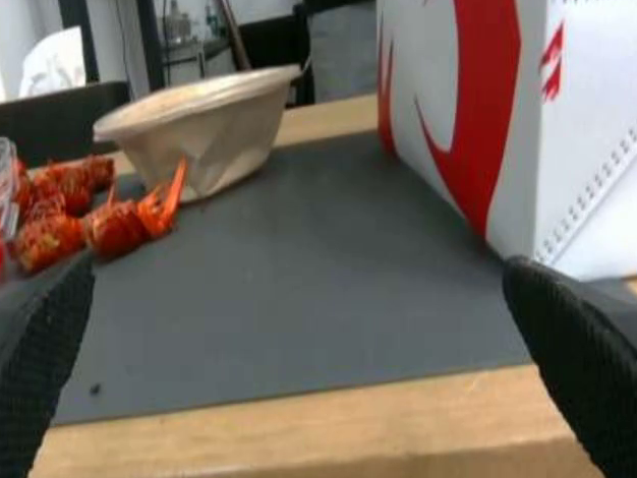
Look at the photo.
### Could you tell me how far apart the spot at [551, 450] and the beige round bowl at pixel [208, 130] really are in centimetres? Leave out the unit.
30.5

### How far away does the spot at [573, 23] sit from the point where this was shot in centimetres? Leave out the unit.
21.2

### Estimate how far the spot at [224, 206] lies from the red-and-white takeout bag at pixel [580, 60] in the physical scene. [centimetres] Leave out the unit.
27.0

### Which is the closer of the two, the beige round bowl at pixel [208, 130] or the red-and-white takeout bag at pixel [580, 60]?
red-and-white takeout bag

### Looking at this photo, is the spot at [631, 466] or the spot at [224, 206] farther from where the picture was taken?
spot at [224, 206]

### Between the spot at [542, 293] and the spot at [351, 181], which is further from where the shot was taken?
spot at [351, 181]

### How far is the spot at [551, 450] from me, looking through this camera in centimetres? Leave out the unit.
16.7

